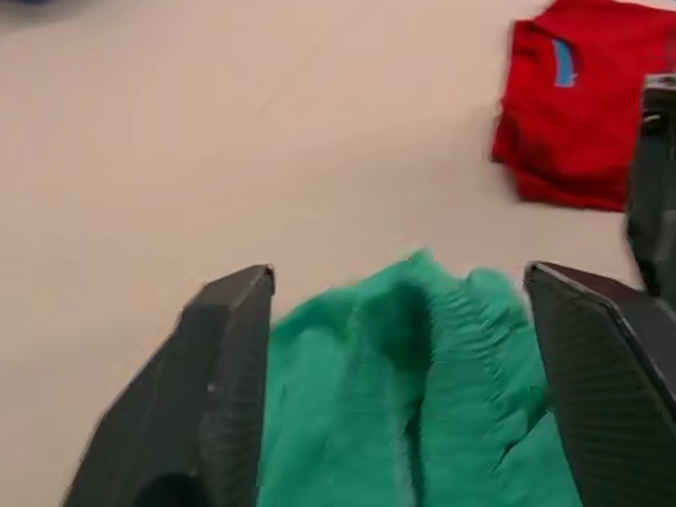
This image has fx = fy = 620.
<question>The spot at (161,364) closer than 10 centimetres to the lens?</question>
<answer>Yep</answer>
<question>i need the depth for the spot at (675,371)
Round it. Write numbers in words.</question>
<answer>Six centimetres</answer>
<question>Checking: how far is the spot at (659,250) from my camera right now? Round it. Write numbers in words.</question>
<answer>Nineteen centimetres</answer>
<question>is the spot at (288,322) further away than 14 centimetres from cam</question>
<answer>Yep</answer>
